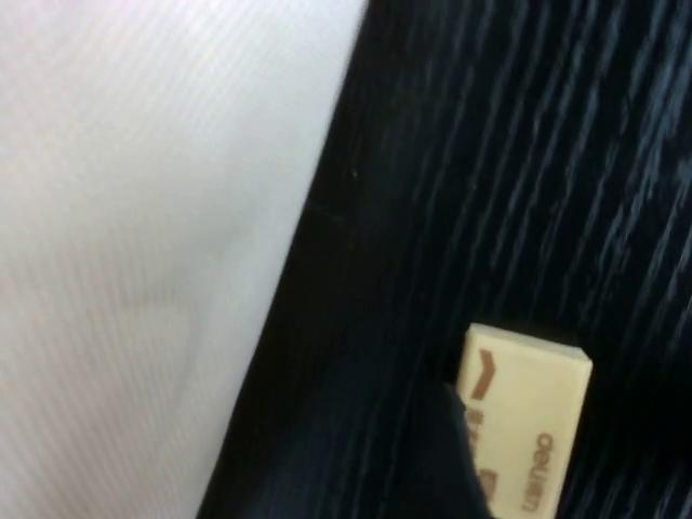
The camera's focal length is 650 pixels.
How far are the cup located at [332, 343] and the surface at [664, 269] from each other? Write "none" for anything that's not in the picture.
none

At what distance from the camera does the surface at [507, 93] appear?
0.110 metres

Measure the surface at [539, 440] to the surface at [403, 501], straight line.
0.038 metres

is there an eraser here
yes

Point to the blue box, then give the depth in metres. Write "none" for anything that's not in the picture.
none

